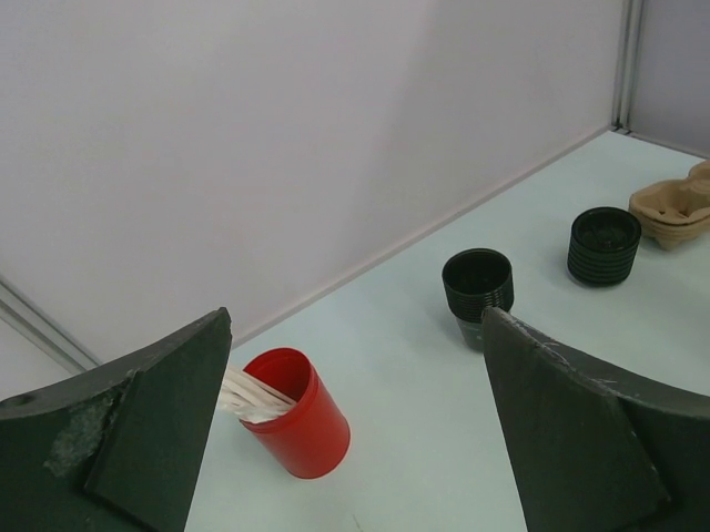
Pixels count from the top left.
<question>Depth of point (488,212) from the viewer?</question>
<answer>87.8 centimetres</answer>
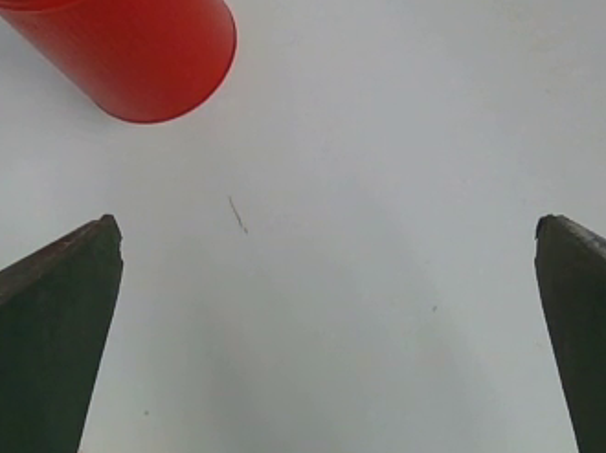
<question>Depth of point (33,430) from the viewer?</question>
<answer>11.3 centimetres</answer>
